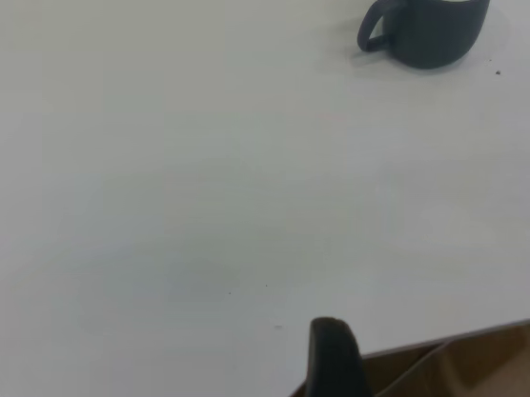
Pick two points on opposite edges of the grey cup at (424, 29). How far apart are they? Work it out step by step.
Physical span ≈ 11.0 cm
Opposite edges: (359, 29), (480, 29)
Span in the image = 480 - 359 = 121 px
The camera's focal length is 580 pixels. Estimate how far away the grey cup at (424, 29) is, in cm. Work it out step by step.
Distance from the camera = focal length · physical span / span in the image = 580 · 11.0 / 121 = 52.7 cm
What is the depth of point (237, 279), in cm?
49.2
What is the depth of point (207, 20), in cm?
61.0
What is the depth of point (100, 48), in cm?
59.5
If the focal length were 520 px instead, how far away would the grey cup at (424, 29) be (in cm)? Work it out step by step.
Distance from the camera = focal length · physical span / span in the image = 520 · 11.0 / 121 = 47.3 cm
